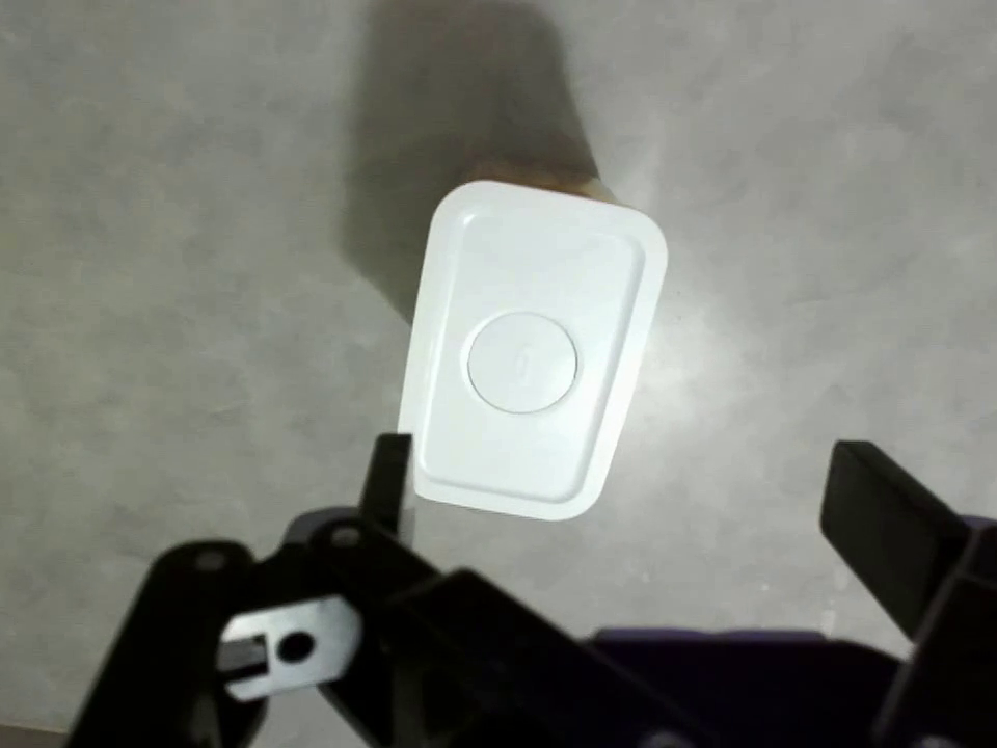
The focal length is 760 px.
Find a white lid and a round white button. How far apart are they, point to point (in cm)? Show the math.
White lid: pixel (544, 268), depth ≈ 33.6 cm
Round white button: pixel (520, 356), depth ≈ 35.5 cm
Gap across the image ≈ 4.0 cm
Depth gap = 35.5 - 33.6 = 1.9 cm
Total distance = √(gap across the image² + depth gap²) = √(4.0² + 1.9²) = 4.4 cm
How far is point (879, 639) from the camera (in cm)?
61.7
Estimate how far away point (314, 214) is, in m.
0.49
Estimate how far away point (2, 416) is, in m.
0.56
